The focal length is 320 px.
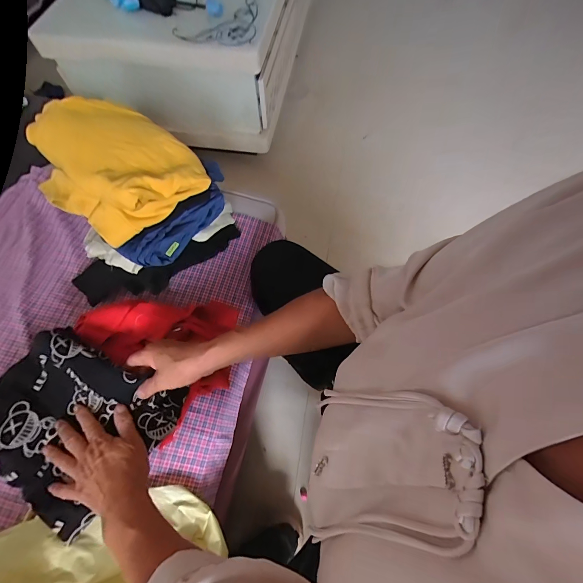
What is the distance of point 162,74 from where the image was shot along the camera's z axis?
1070 mm

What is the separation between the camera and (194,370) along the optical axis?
41.3 cm

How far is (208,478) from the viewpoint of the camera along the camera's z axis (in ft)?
1.645

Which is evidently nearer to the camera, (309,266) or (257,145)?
(309,266)

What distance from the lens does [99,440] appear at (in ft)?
1.345

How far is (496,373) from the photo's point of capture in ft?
0.553

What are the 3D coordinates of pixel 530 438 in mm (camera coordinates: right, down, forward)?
(108, 67, 146)

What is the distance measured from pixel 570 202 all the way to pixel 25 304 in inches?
28.85

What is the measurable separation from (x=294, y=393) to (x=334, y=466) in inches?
26.64

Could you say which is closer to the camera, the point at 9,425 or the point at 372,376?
the point at 372,376

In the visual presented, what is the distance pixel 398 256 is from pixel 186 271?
1.056 metres

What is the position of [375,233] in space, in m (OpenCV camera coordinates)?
(0.348, -0.242, 1.336)

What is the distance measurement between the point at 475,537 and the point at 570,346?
0.099m

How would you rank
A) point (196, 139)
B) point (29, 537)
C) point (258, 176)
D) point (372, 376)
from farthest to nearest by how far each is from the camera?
point (258, 176)
point (196, 139)
point (29, 537)
point (372, 376)

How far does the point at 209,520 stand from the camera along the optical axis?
44.8 cm

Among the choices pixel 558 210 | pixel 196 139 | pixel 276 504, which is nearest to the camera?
pixel 558 210

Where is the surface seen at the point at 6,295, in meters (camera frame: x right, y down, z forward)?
(-0.501, 0.006, 0.566)

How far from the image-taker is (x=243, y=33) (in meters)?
1.004

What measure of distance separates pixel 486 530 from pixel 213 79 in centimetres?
128.1

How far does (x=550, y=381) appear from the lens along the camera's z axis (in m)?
0.146

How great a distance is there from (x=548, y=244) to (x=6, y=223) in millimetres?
873

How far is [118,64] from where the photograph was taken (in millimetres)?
1045

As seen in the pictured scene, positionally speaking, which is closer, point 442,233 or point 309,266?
point 309,266
